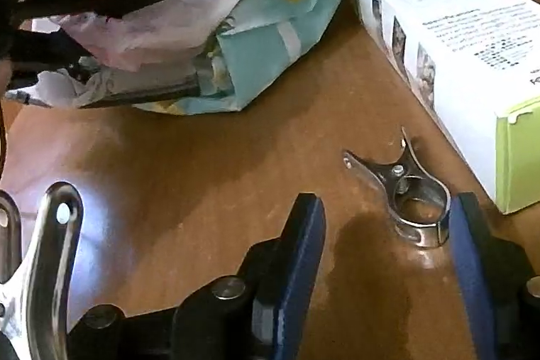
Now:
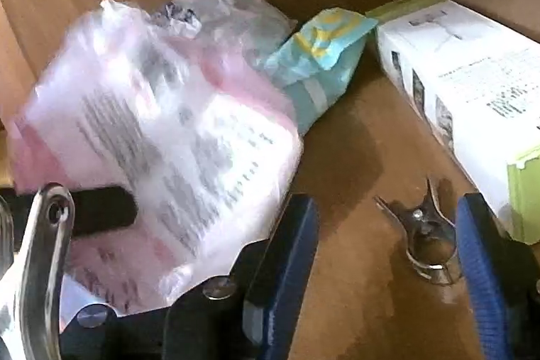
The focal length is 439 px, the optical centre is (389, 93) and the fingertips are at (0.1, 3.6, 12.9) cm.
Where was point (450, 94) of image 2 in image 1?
[434, 42]
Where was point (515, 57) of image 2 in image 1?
[506, 11]
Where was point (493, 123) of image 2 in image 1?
[481, 74]
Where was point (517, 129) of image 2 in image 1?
[508, 81]
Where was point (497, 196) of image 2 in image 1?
[482, 157]
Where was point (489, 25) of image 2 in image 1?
out of view
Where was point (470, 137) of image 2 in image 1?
[452, 91]
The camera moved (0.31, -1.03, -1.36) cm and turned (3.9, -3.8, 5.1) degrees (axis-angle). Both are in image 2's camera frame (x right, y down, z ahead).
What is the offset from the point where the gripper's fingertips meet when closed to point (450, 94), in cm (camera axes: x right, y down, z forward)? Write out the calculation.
Same point in image 1: (434, 42)
Lens distortion: small
With the camera's turn undone = (434, 42) rotated by (-3.9, 3.8, -5.1) degrees = (460, 67)
Shift in y = 67 - 94 = -27 px
Pixels from centre = 67 - 93 = -26 px
Depth = (focal length * move down - pixels from centre * move ahead) / shift = (439 * (-1.03) - (-26) * (-1.36)) / (-27) = (-452.17 - 35.36) / (-27) = -487.53 / (-27) = 18.1 cm
Right of the camera = (x - centre x) * depth / focal length = (450 - 389) * 18.1 / 439 = 2.5 cm
Down from the camera = (y - centre y) * depth / focal length = (94 - 93) * 18.1 / 439 = 0.0 cm
Offset = (right, down, depth) - fingertips = (2.5, 0.0, 18.1) - (0.1, 3.6, 12.9) = (2.4, -3.6, 5.2) cm
Would the fingertips close on that exact spot? no
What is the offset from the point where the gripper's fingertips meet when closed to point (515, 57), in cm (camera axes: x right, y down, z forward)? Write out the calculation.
Same point in image 1: (506, 11)
Lens distortion: too large to triangulate
Depth ≈ 17.9 cm
Right of the camera ≈ 5.3 cm
Down from the camera ≈ -1.5 cm
Offset = (right, down, depth) - fingertips = (5.3, -1.5, 17.9) - (0.1, 3.6, 12.9) = (5.2, -5.1, 5.0) cm
Would the fingertips close on that exact spot? no
